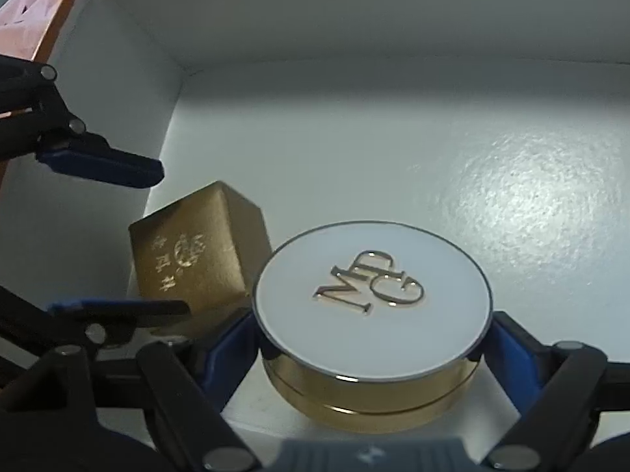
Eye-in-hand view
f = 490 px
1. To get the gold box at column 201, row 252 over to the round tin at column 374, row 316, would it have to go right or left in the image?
right
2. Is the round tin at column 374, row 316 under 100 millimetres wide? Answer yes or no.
Yes.
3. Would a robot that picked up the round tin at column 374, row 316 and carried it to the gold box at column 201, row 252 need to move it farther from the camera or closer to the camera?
farther
